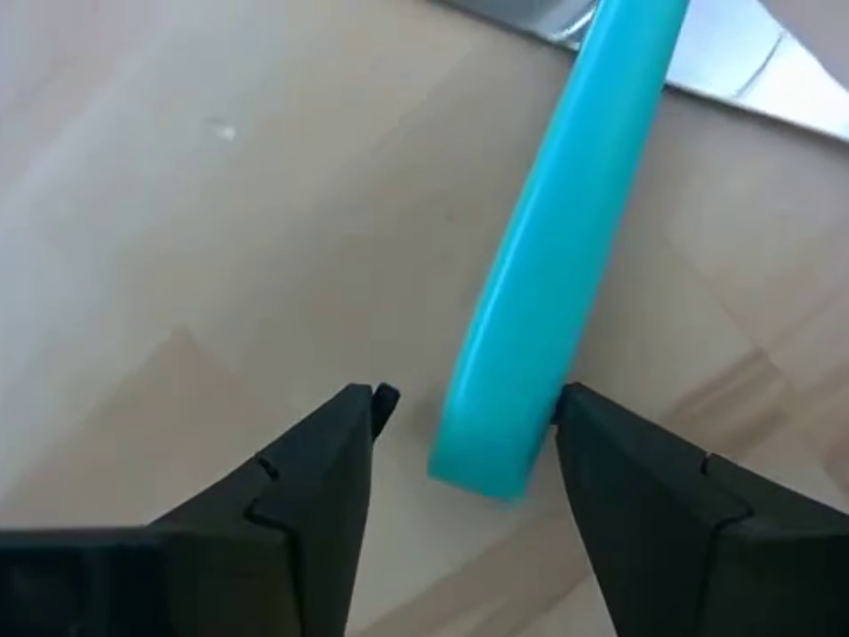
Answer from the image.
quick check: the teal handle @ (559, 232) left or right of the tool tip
right

